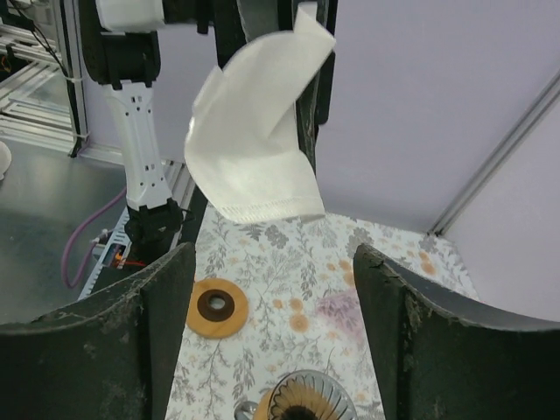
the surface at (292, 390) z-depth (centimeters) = 42.6
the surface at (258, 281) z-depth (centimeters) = 70.7
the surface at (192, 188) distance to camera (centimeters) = 85.2
